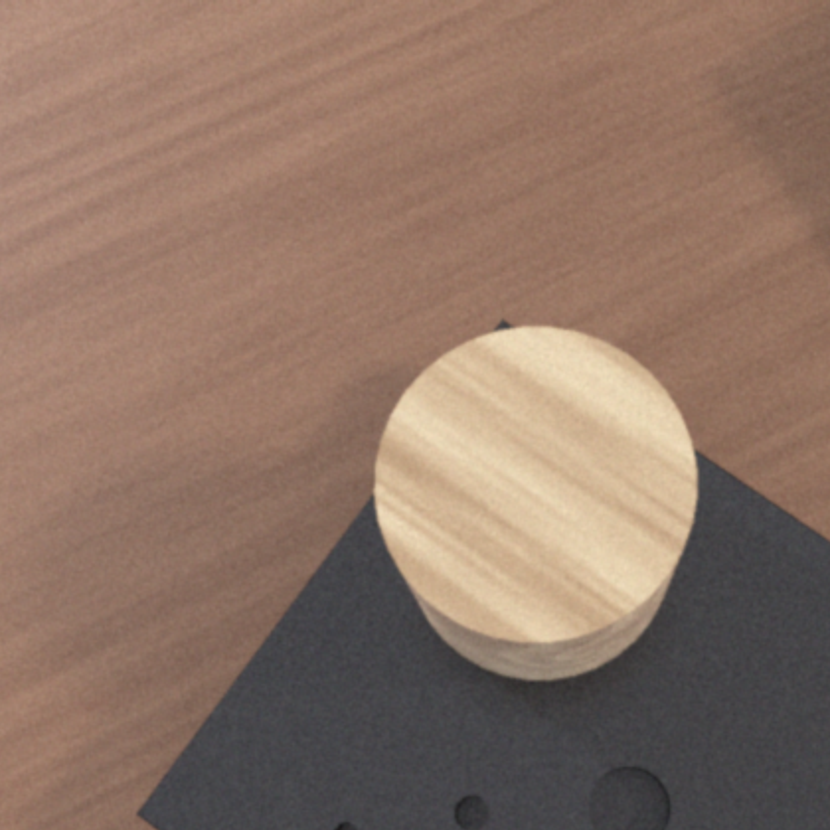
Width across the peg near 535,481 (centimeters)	5 centimetres
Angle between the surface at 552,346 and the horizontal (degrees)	0 deg
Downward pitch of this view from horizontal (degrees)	75 deg
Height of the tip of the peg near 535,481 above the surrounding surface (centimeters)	6 centimetres
